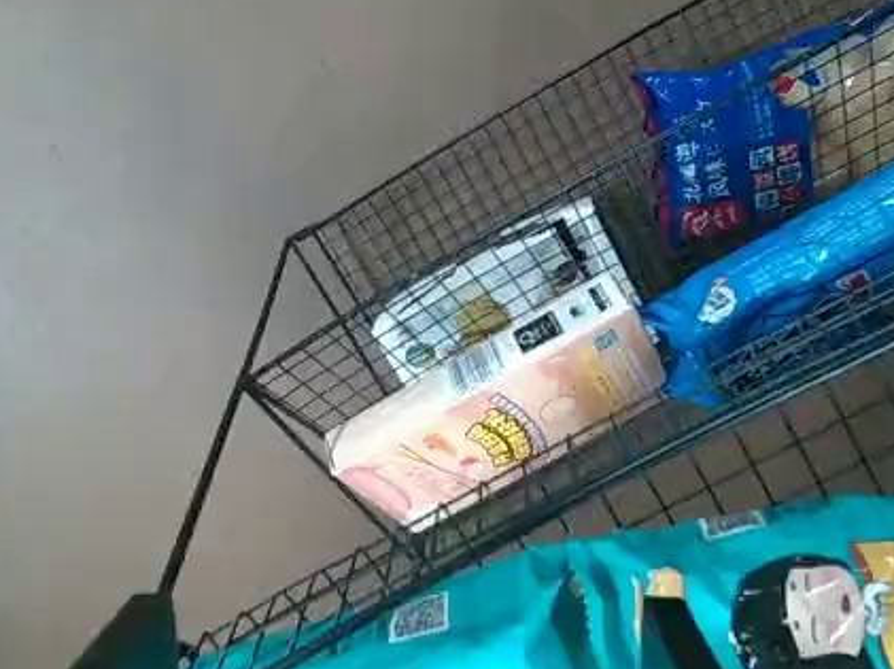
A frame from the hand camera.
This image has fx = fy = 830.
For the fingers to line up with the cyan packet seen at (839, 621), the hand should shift 8.8 centimeters to the right.
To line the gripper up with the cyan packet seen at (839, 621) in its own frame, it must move 1.1 centimeters down.
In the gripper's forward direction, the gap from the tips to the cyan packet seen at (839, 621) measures 1.5 centimeters.
